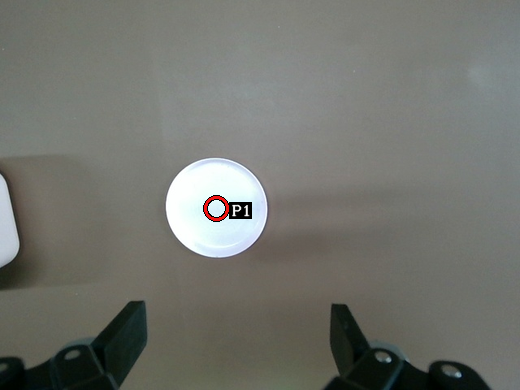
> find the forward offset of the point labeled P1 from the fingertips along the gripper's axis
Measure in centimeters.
42.4 centimetres.
